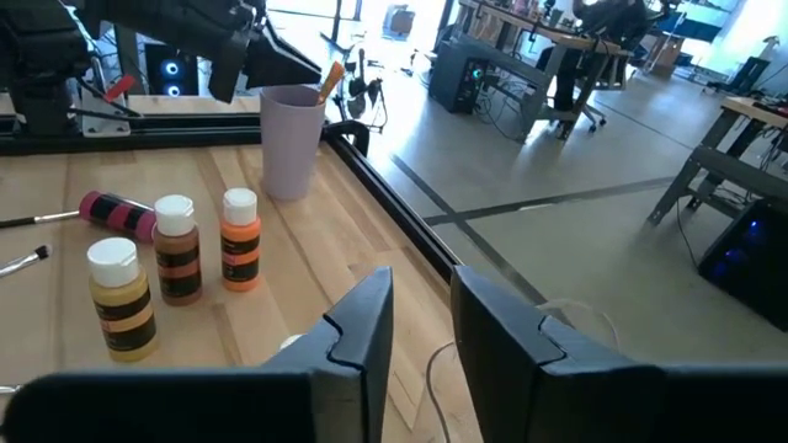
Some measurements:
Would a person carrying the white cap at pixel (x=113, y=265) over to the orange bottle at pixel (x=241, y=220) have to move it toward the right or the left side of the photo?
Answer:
right
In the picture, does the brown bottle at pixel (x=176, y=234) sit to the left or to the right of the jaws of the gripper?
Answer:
left
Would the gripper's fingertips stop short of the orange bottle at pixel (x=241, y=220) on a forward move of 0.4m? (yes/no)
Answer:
no
